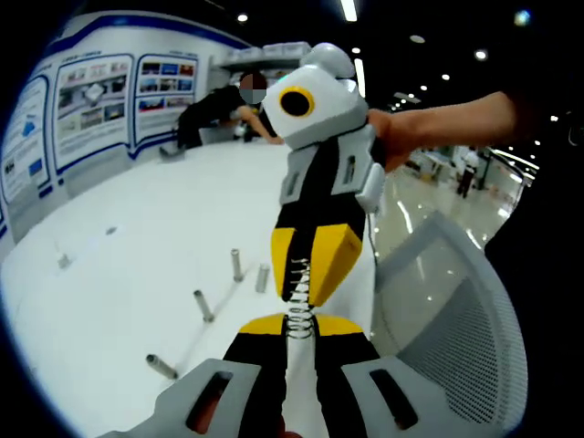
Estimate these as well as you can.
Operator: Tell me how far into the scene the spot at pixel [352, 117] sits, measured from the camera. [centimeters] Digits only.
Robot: 12.2
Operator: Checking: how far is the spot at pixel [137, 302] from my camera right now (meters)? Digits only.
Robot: 0.206
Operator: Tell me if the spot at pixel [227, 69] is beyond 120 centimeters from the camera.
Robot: Yes
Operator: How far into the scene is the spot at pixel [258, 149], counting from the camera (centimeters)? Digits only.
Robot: 121.9
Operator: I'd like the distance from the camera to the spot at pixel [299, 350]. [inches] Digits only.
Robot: 7.9
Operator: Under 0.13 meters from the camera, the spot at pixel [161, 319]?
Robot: No
